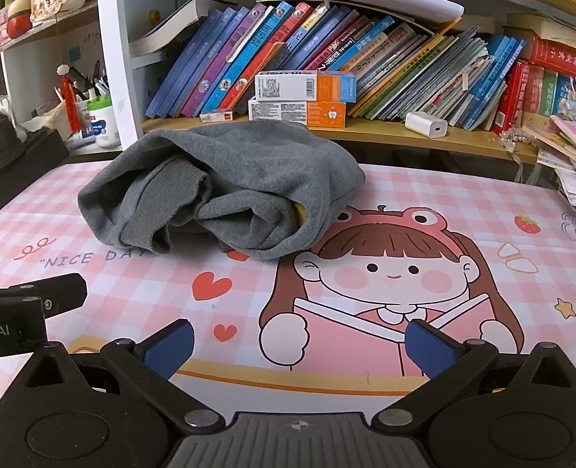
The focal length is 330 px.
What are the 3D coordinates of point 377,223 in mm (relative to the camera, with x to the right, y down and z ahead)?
(92, -11, 333)

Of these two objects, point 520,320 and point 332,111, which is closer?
point 520,320

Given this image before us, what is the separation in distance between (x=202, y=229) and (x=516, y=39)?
55.6 cm

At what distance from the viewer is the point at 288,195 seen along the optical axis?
0.25 m

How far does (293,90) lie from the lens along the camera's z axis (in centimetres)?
44.2

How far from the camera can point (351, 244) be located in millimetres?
306

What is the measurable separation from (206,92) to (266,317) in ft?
1.41

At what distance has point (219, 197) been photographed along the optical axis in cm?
26.9

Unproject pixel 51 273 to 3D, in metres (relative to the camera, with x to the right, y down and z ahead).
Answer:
(-0.250, 0.039, 0.281)

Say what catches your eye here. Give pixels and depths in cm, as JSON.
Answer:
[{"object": "wooden bookshelf", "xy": [397, 131], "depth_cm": 46.0}]

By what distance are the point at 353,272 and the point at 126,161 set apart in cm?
22.9

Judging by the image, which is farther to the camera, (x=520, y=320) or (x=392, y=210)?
(x=392, y=210)

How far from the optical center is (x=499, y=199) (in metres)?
0.37

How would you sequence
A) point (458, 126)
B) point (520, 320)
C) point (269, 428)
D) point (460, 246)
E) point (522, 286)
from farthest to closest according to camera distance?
point (458, 126), point (460, 246), point (522, 286), point (520, 320), point (269, 428)

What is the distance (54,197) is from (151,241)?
324 mm

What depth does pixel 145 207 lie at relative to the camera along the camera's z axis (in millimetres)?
271

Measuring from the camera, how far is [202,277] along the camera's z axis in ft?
0.90

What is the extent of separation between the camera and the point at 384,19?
400mm
